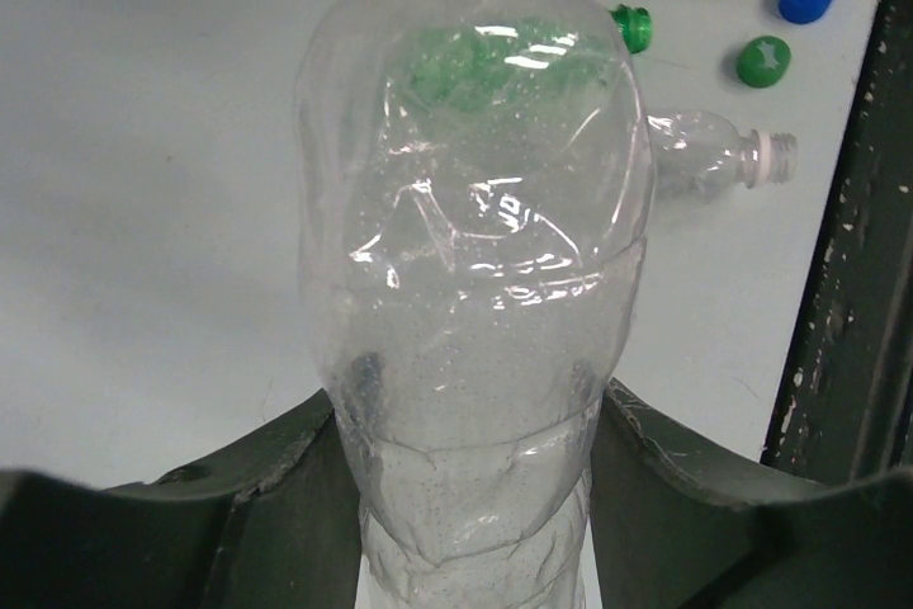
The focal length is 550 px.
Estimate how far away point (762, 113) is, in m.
0.341
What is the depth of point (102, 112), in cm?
43.4
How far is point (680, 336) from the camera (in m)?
0.330
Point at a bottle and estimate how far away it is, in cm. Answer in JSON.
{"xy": [713, 159], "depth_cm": 33.5}
